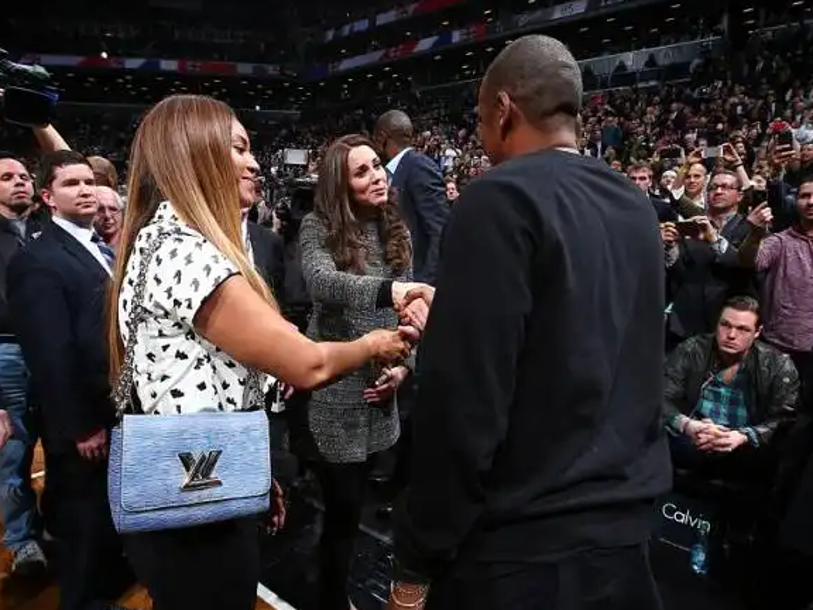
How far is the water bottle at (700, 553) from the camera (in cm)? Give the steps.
Edges: (699, 531), (698, 575)
Real size ≈ 16.4 cm
Size in the image = √((699 − 698)² + (575 − 531)²) = 44 px
Focal length ≈ 670 px
Depth = focal length × real size ÷ size in the image = 670 × 16.4 ÷ 44 = 249.7 cm
